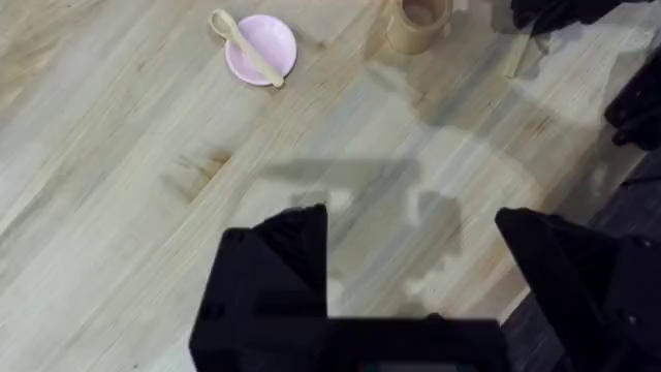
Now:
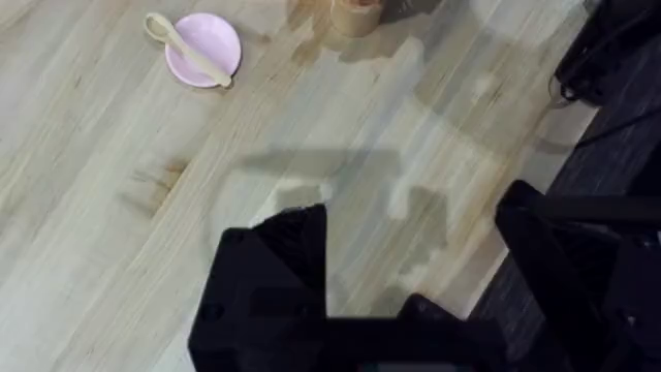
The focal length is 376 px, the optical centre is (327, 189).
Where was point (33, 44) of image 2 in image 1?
[106, 27]
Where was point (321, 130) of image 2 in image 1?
[363, 140]
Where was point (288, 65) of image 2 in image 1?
[339, 74]
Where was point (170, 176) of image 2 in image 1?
[213, 165]
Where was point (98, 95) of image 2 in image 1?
[157, 80]
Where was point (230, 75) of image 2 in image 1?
[283, 77]
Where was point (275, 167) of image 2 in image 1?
[313, 170]
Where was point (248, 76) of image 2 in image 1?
[299, 80]
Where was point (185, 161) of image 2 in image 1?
[229, 153]
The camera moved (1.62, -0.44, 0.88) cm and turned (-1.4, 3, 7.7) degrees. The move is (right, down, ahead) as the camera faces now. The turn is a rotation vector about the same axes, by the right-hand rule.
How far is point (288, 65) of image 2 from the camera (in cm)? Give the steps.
In image 1: (339, 74)
Lens distortion: small
Corrected for the turn = (339, 74) rotated by (1.4, -3, -7.7) degrees = (303, 65)
Disparity in x = 303 - 288 = 15 px
Pixels from centre = 303 - 327 = -24 px
Depth = (focal length * move right - pixels from centre * move ahead) / disparity = (376 * 1.62 - (-24) * 0.88) / 15 = (609.12 - (-21.12)) / 15 = 630.24 / 15 = 42.0 cm
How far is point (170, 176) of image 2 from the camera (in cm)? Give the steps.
In image 1: (213, 165)
Lens distortion: small
Corrected for the turn = (213, 165) rotated by (1.4, -3, -7.7) degrees = (188, 172)
Disparity in x = 188 - 170 = 18 px
Pixels from centre = 188 - 327 = -139 px
Depth = (focal length * move right - pixels from centre * move ahead) / disparity = (376 * 1.62 - (-139) * 0.88) / 18 = (609.12 - (-122.32)) / 18 = 731.44 / 18 = 40.6 cm
